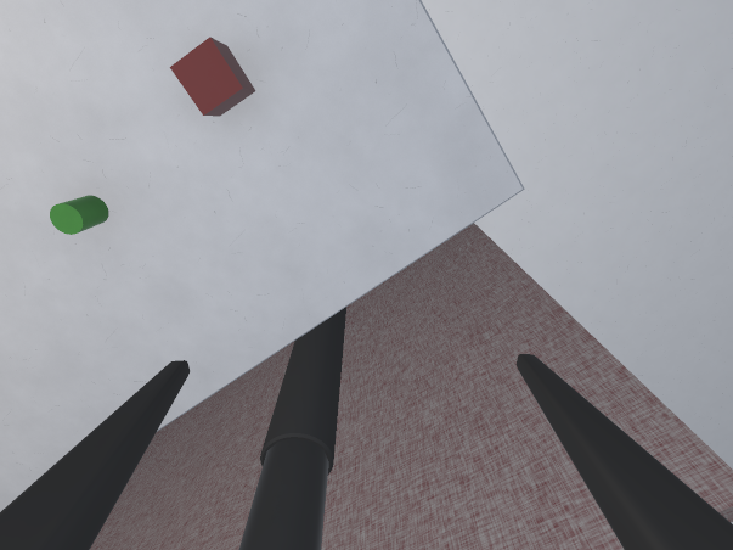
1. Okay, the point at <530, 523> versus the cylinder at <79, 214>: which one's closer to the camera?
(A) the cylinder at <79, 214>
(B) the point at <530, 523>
A
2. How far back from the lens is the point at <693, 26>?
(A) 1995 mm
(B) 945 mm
B
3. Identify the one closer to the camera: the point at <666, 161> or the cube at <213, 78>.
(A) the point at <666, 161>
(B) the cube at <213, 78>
B
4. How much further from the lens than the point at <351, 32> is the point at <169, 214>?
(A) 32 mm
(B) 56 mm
B
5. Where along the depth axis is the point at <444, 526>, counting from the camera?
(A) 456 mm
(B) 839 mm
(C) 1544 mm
A
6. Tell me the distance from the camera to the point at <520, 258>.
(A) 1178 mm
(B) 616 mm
A
